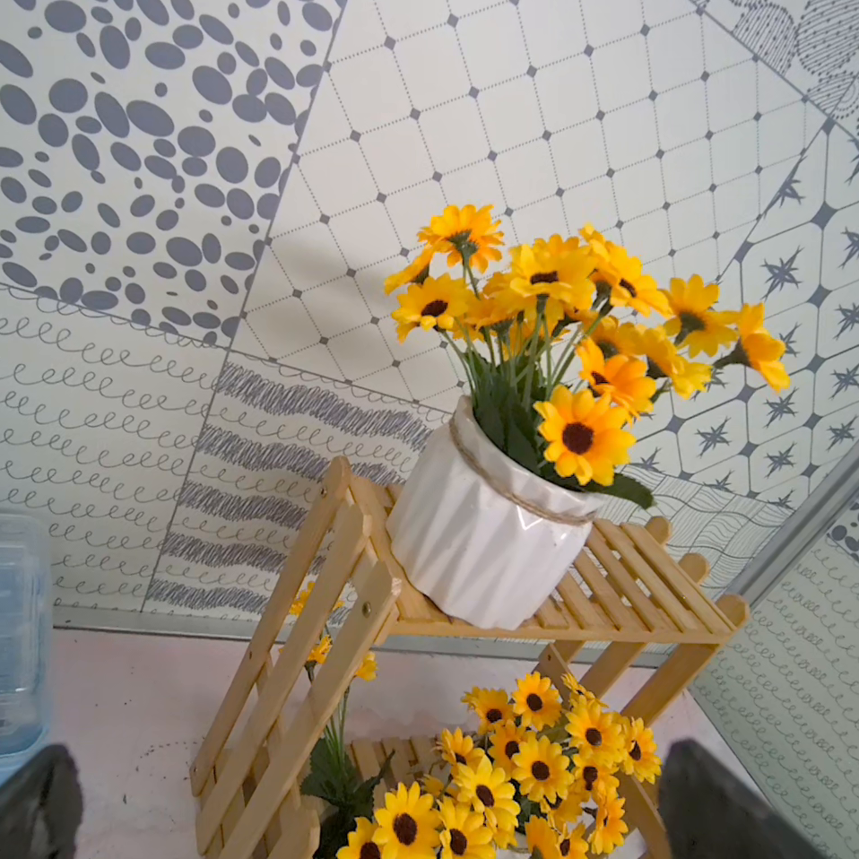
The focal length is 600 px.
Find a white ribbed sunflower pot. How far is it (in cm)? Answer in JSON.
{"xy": [485, 530], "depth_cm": 27.4}
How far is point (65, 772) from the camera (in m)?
0.092
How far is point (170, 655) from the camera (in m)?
0.542
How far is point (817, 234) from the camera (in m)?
0.574
